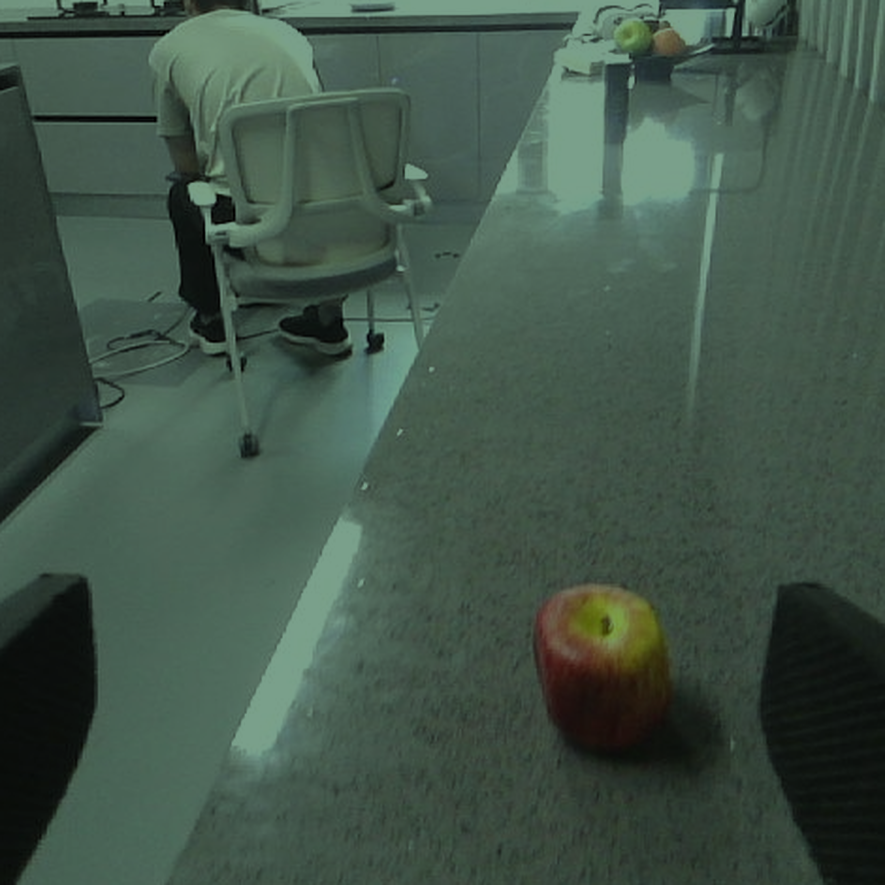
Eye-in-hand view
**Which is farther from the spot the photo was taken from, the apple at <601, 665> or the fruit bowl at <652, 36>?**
the fruit bowl

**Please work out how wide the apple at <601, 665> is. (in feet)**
approx. 0.2 feet

